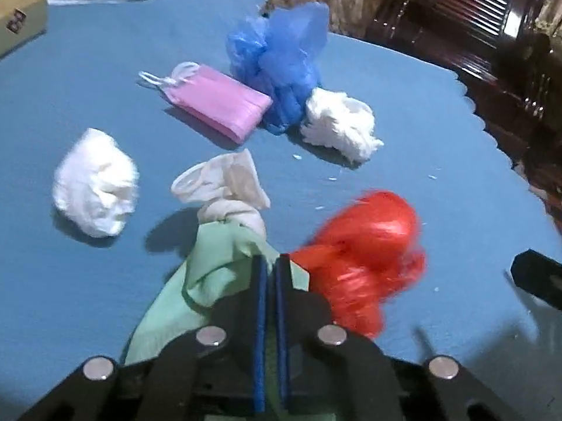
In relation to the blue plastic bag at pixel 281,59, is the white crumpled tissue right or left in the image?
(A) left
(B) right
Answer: (A) left
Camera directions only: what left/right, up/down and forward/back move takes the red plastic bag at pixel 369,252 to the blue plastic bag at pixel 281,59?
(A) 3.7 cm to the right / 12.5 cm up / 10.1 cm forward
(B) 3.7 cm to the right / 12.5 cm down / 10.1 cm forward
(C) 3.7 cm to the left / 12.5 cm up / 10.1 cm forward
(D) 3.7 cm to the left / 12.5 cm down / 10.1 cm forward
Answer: (C) 3.7 cm to the left / 12.5 cm up / 10.1 cm forward
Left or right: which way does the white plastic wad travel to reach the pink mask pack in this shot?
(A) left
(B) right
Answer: (A) left
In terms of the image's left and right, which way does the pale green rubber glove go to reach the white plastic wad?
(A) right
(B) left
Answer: (A) right
